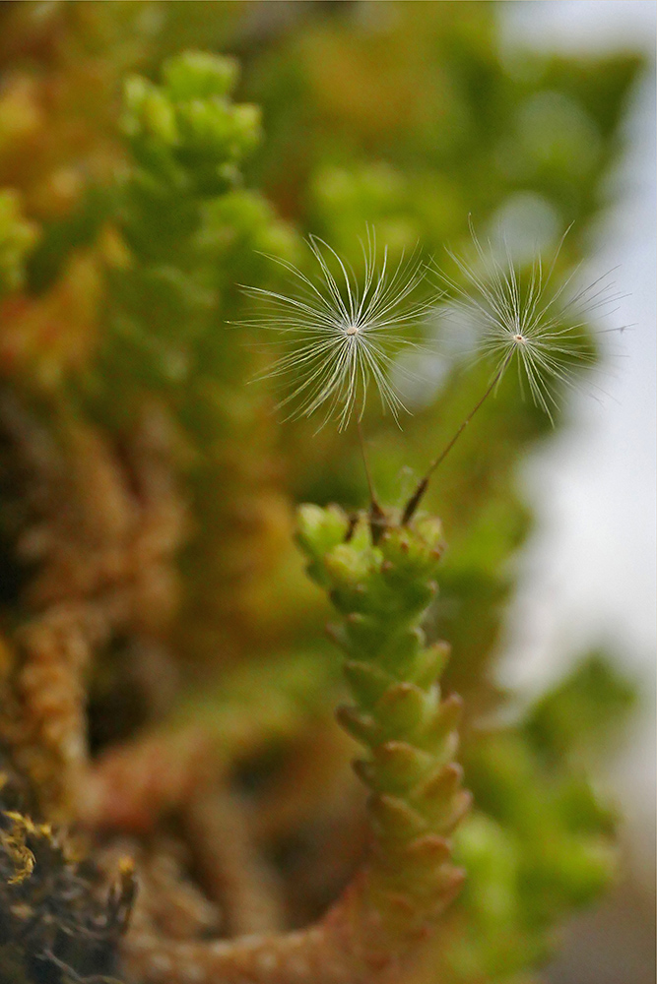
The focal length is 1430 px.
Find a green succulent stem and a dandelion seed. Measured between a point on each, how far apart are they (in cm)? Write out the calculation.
Green succulent stem: at (395, 709), depth: about 6.0 cm
Dandelion seed: at (523, 329), depth: about 6.4 cm
Gap in the image plane: about 1.7 cm
Depth gap = 6.4 - 6.0 = 0.4 cm
Distance = sqrt(gap in the image plane^2 + depth gap^2) = sqrt(1.7^2 + 0.4^2) = 1.7 cm
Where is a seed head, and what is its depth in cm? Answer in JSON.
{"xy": [343, 330], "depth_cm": 6.3}
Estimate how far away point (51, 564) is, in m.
0.08
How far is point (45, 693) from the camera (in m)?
0.07
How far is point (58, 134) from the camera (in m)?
0.09
